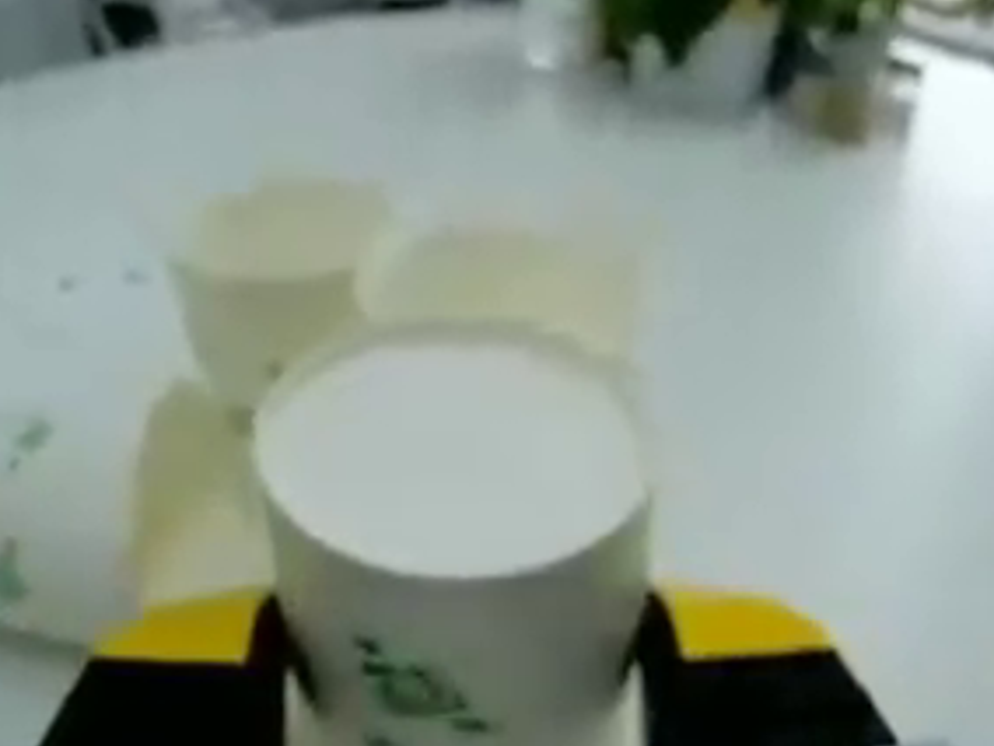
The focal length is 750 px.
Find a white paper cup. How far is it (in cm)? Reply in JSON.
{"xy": [271, 257], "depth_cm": 20.3}
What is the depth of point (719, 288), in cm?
36.1
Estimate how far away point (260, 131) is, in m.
0.577
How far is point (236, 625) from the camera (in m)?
0.092
